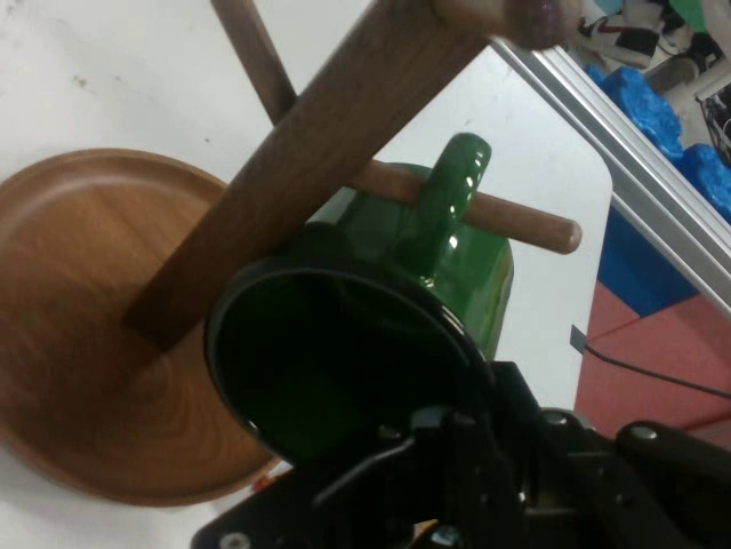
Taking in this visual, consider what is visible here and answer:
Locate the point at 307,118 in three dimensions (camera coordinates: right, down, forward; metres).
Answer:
(-0.015, -0.039, 0.174)

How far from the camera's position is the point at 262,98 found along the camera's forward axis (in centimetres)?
18.7

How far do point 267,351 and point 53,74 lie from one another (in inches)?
7.65

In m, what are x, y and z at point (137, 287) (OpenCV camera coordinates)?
(-0.095, 0.006, 0.287)

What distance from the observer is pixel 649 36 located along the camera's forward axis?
5.183 feet

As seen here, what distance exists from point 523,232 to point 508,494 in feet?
0.295

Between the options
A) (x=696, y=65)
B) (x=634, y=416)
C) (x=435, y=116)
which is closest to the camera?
(x=435, y=116)

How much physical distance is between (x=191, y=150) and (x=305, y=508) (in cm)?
26.9

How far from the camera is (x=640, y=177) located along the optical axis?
79.8 centimetres

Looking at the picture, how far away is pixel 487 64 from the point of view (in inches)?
22.13

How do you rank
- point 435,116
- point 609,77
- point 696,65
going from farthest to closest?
point 696,65
point 609,77
point 435,116

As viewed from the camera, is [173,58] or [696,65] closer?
[173,58]

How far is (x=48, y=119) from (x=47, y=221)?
5.9cm

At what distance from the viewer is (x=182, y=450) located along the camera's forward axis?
0.267 metres

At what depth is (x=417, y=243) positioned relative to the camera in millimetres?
168

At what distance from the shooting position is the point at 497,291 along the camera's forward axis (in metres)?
0.193

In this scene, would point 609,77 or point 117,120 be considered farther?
point 609,77

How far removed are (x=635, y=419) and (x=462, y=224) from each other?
112.3cm

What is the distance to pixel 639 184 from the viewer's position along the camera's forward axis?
80.0 cm

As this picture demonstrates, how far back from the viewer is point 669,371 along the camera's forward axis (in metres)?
1.077

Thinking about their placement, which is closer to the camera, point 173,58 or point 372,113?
point 372,113

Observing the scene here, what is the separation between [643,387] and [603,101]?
53.5 cm

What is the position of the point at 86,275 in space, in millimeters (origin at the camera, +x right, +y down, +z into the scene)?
(-111, 1, 277)
